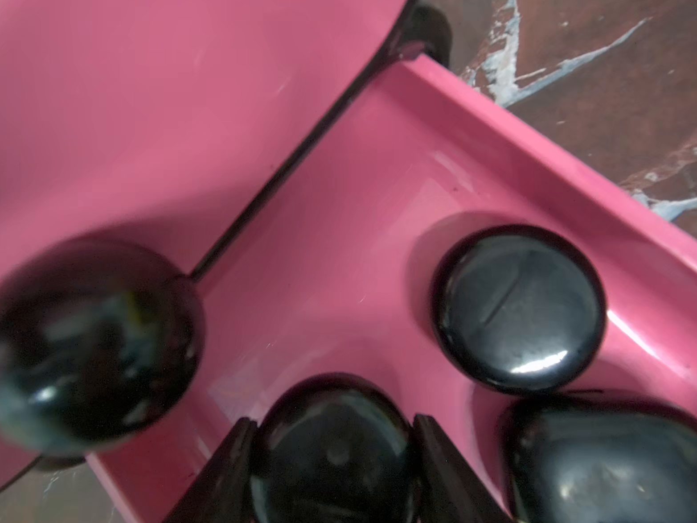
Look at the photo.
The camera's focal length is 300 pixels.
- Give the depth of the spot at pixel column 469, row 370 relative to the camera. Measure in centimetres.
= 9.4
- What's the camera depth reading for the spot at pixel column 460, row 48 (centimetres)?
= 13.0
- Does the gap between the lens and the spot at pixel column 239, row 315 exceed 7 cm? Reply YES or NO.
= YES.
